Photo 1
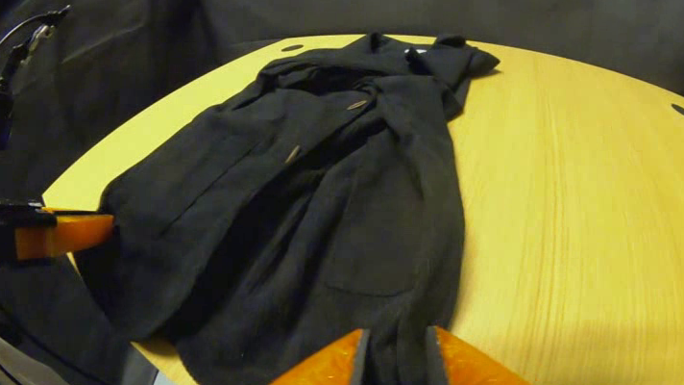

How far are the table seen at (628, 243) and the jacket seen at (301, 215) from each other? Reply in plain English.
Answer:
From the table seen at (628, 243) to the jacket seen at (301, 215) it is 22.3 cm.
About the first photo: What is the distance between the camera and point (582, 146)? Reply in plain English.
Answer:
Point (582, 146) appears at a camera distance of 23.9 cm.
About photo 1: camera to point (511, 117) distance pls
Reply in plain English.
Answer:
Point (511, 117) is at a depth of 28.8 cm.
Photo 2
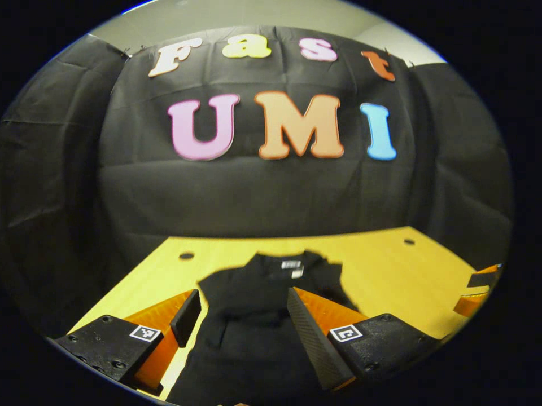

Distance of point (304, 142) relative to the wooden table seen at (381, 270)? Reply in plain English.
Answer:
The direct distance between the wooden table seen at (381, 270) and point (304, 142) works out to 55.6 cm.
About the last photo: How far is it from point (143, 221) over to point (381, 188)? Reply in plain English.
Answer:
Point (143, 221) and point (381, 188) are 104.5 cm apart.
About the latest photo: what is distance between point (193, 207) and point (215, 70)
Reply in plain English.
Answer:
Point (193, 207) and point (215, 70) are 68.1 cm apart.
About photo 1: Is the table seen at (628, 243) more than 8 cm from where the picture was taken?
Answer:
Yes.
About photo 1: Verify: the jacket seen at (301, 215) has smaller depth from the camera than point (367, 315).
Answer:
No.
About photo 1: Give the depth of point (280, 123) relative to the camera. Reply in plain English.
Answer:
The camera sees point (280, 123) at a depth of 27.7 cm.
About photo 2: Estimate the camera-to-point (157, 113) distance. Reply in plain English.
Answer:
Along the camera's viewing axis, point (157, 113) is 55.6 cm out.
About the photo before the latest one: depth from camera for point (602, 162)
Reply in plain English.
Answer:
Measured from the camera, point (602, 162) is 21.8 cm away.
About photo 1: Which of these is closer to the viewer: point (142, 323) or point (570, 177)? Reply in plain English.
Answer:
Between point (142, 323) and point (570, 177), the lens is nearest to point (142, 323).
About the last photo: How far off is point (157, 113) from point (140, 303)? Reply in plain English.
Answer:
The distance separating point (140, 303) and point (157, 113) is roughly 78.3 cm.
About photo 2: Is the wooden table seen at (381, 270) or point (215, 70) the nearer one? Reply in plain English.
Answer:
Between the wooden table seen at (381, 270) and point (215, 70), the lens is nearest to the wooden table seen at (381, 270).
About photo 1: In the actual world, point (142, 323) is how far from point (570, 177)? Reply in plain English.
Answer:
The Euclidean distance from point (142, 323) to point (570, 177) measures 32.3 cm.
